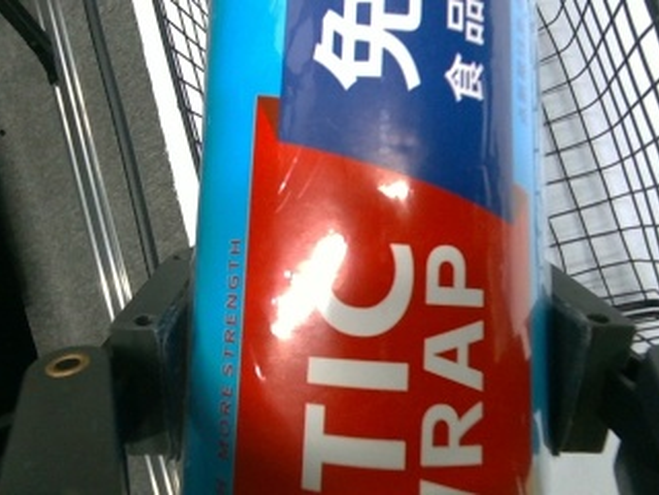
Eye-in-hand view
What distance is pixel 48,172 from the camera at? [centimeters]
119.7 cm.
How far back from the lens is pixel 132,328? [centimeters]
6.9 cm.
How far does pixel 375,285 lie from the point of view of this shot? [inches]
2.4 in.
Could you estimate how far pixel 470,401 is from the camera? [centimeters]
6.3 cm.
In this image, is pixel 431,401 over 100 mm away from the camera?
No.
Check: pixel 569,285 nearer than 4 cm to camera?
No.
